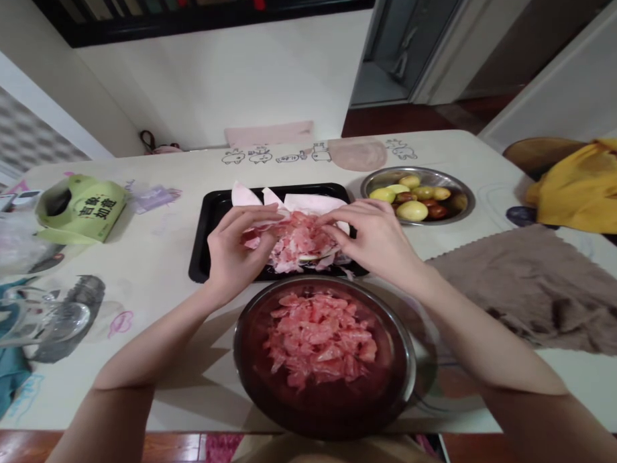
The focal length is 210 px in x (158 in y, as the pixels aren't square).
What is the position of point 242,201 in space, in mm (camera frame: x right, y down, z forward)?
(-153, -91, 464)

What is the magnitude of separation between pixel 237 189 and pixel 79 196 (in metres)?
0.367

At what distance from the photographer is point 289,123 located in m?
0.995

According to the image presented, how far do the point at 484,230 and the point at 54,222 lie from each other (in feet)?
2.849

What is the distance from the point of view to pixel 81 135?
2.014 feet

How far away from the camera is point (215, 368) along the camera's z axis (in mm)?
295

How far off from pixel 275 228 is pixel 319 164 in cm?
41.3

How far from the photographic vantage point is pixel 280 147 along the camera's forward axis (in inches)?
25.03

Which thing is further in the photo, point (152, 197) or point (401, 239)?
point (152, 197)

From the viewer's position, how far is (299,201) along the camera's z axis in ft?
1.490

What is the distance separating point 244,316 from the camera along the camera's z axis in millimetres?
279

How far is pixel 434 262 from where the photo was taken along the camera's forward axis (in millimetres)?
432

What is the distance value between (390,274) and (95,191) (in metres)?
0.633

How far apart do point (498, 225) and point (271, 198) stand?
1.525ft

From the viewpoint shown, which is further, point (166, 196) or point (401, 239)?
point (166, 196)

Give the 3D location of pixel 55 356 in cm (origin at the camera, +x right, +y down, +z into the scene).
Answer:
(-41.7, 27.7, 28.2)

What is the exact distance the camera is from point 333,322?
303mm

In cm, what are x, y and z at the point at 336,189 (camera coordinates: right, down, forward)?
(5.9, -12.4, 48.9)

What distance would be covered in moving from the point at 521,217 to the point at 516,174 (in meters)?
0.175

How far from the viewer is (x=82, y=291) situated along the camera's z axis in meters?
0.346
